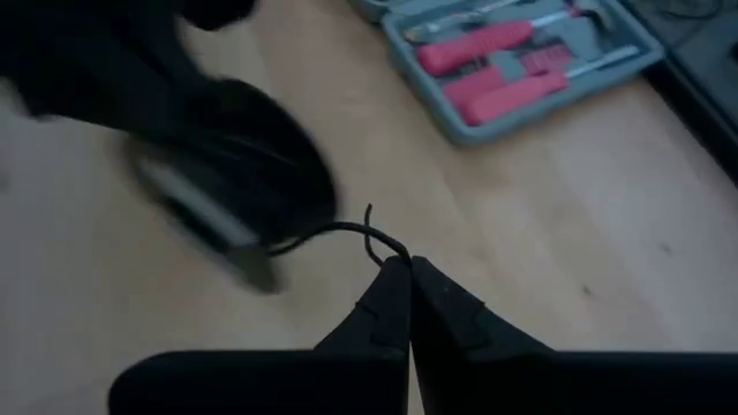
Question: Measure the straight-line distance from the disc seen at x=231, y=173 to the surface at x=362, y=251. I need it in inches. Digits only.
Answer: 4.8

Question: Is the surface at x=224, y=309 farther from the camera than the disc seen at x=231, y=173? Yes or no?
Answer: yes

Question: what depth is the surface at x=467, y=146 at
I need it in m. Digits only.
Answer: 0.272

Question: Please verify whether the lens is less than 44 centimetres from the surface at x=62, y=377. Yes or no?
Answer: yes

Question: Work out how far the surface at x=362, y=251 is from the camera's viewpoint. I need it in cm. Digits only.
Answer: 23.2

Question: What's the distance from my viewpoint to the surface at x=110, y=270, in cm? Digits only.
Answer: 21.3

